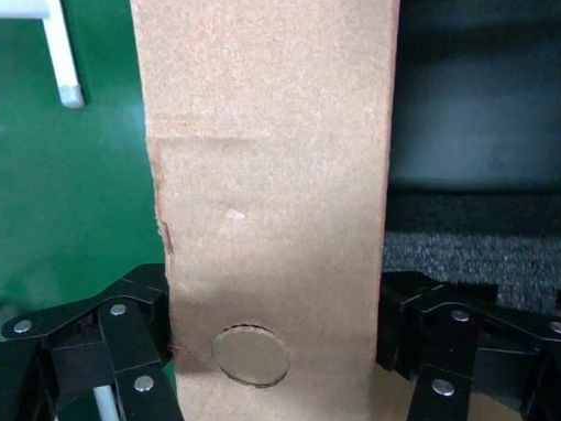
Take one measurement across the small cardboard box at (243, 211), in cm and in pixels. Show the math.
True size ≈ 5.7 cm
Opposite edges: (155, 211), (383, 211)
Size in pixels = 383 − 155 = 228 px
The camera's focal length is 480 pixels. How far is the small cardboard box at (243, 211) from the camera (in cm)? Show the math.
Depth = focal length × true size ÷ size in pixels = 480 × 5.7 ÷ 228 = 12.0 cm
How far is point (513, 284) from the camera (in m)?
0.33
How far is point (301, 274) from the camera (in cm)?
12.2
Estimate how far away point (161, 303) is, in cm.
13.5
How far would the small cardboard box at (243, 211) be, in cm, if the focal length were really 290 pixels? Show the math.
Depth = focal length × true size ÷ size in pixels = 290 × 5.7 ÷ 228 = 7.2 cm
